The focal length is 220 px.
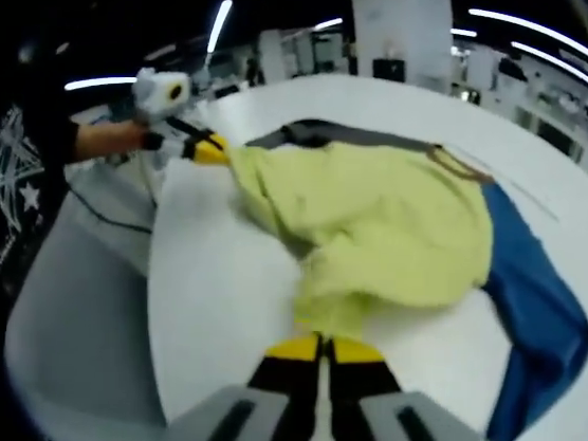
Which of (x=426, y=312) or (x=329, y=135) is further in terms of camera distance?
(x=329, y=135)

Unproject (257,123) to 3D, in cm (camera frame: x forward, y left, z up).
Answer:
(62.3, 11.6, 29.5)

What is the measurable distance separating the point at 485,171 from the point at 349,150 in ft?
0.84

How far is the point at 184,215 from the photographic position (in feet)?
1.05

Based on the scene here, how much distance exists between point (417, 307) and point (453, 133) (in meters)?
0.48

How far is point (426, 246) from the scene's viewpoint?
17.6 cm

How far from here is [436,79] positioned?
1.90 metres

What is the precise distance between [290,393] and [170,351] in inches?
6.67

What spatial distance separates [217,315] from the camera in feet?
0.61

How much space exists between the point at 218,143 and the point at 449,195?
0.33 m

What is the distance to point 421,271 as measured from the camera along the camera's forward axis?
0.15 meters

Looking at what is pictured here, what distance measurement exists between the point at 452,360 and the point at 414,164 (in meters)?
0.29

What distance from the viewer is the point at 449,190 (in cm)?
25.0

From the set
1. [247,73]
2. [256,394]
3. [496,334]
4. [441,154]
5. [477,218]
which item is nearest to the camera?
[256,394]

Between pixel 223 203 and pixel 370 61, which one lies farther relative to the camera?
pixel 370 61

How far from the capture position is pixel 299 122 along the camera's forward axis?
0.51m

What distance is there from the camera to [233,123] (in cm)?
69.2

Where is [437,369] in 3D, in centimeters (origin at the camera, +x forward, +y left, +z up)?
(11.1, -10.3, -11.1)

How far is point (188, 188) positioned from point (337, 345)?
38.7 centimetres

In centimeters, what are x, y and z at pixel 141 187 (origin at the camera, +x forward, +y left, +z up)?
(37.7, 31.8, 7.2)

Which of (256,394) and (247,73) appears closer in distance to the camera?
(256,394)

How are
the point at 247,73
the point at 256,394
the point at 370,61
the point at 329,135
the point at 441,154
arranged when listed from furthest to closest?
the point at 247,73 > the point at 370,61 > the point at 329,135 > the point at 441,154 > the point at 256,394

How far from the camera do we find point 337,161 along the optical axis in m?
0.33
